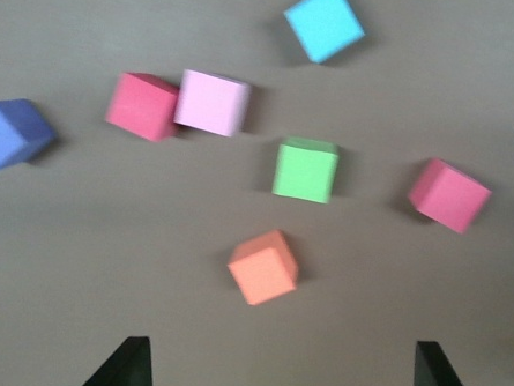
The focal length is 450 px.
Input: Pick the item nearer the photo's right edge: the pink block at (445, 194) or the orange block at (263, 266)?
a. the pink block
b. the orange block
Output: a
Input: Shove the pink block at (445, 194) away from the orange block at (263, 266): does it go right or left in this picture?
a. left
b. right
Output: b
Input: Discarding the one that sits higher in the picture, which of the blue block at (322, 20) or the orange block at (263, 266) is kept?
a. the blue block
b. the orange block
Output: b
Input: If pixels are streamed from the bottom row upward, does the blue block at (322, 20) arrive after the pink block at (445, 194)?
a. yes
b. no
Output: a
